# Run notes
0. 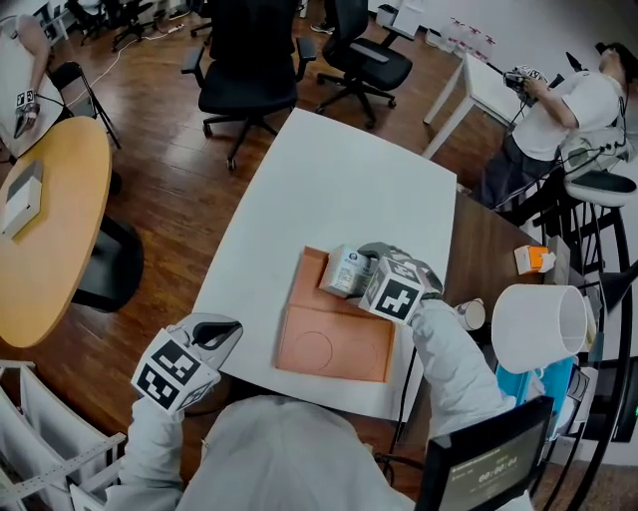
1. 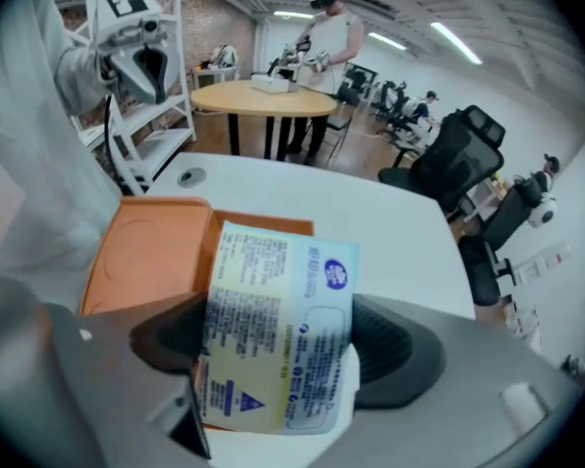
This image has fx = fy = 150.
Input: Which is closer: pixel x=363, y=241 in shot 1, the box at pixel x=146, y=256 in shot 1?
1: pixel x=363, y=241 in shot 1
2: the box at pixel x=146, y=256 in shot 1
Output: 2
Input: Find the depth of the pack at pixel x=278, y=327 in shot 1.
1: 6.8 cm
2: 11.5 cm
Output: 1
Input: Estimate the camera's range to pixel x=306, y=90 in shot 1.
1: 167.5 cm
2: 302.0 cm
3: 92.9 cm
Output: 3
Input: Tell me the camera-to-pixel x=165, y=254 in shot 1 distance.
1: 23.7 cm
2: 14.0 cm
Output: 2
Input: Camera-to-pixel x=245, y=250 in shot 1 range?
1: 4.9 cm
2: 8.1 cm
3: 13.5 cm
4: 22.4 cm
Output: 2
